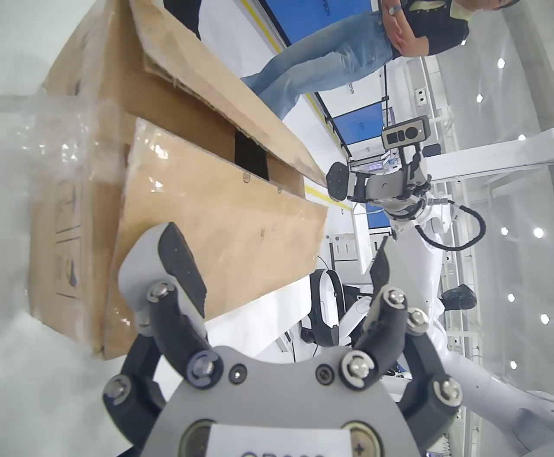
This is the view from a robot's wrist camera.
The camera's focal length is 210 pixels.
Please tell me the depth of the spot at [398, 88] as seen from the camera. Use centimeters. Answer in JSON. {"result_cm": 487.7}
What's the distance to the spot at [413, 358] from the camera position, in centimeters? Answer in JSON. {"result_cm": 7.3}
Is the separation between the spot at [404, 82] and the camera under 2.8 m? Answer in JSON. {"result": false}
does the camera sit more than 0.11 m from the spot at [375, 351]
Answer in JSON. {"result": false}
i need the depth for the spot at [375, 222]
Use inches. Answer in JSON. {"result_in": 248.1}
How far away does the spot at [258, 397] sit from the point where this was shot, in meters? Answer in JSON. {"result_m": 0.054}
